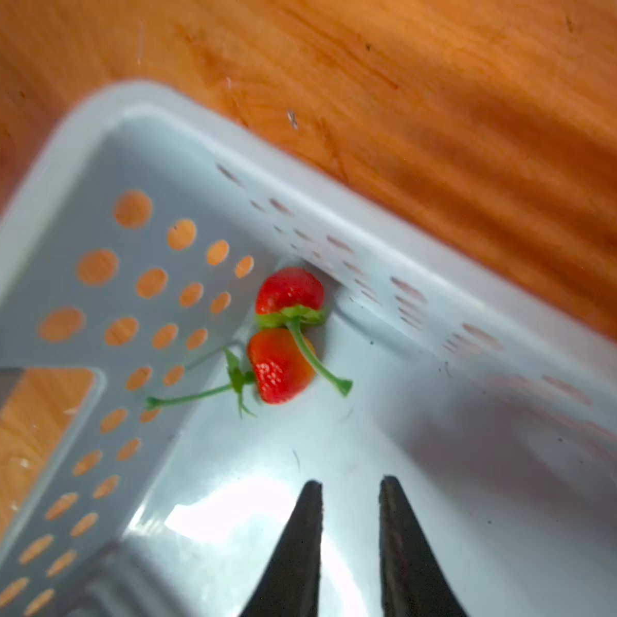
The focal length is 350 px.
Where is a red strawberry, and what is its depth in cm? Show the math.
Pixel: (282, 369)
Opposite edges: (256, 333), (295, 395)
Span in pixels = √((295 − 256)² + (395 − 333)²) = 73 px
Actual span ≈ 2.5 cm
Depth = focal length × actual span / span in pixels = 350 × 2.5 / 73 = 12.0 cm
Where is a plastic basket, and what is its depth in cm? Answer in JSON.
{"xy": [601, 495], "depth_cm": 11.0}
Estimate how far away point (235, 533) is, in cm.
13.4
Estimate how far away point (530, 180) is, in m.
0.131
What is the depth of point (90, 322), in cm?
8.7
